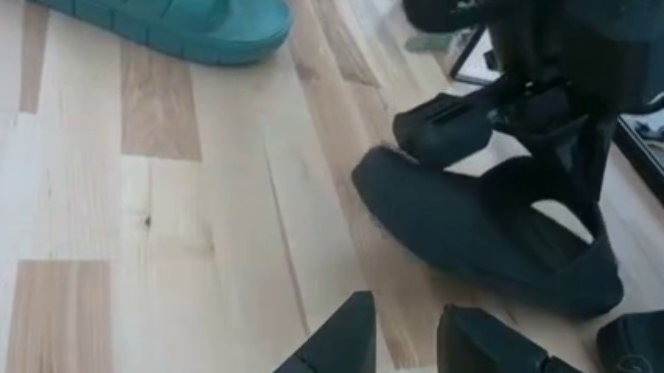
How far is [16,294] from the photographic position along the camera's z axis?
22.3 cm

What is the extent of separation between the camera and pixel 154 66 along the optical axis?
0.37 m

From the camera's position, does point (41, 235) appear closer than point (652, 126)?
Yes

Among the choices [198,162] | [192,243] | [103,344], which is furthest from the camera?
[198,162]

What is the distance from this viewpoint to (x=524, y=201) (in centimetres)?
30.3

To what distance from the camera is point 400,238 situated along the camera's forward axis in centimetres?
25.4

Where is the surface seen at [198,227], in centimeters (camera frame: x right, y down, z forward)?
(-7.4, 2.3, 28.4)

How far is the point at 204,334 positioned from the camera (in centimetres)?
24.1

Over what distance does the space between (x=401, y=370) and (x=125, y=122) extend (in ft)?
0.73

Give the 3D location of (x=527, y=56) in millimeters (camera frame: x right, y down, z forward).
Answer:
(96, -63, 247)

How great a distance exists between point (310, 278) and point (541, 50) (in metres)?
0.17

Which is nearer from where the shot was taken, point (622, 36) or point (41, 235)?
point (622, 36)

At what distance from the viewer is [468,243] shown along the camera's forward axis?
10.49 inches

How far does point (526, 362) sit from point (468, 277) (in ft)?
0.68

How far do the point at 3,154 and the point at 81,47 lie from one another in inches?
4.33

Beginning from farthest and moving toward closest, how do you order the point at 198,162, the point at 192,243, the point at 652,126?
the point at 652,126
the point at 198,162
the point at 192,243

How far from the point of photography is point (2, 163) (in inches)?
10.49

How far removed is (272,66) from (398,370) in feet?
0.87

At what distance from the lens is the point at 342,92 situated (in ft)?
1.43

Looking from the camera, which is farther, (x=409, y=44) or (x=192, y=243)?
(x=409, y=44)

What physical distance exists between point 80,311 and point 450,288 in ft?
0.70

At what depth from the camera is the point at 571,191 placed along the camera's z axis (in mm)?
292

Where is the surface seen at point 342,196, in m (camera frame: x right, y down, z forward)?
(0.008, 0.007, 0.346)
